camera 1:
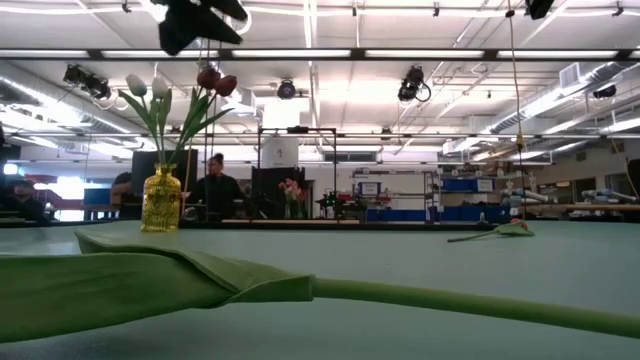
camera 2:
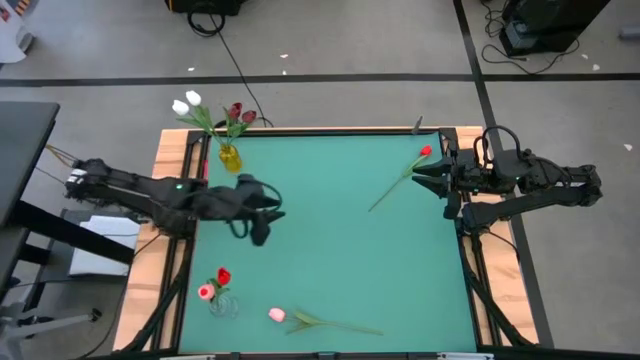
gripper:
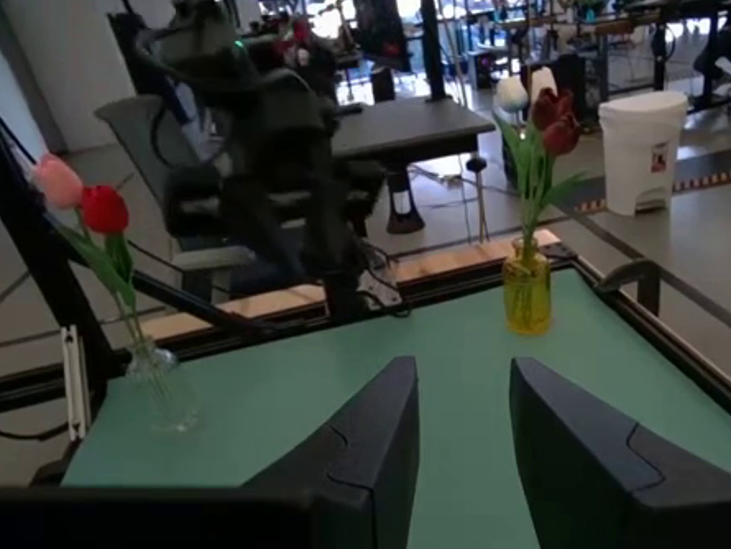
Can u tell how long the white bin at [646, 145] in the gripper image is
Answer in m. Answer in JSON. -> {"value_m": 0.63}
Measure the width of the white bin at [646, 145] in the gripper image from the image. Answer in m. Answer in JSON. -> {"value_m": 0.38}
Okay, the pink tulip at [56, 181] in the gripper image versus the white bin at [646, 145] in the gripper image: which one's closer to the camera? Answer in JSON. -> {"value": "pink tulip"}
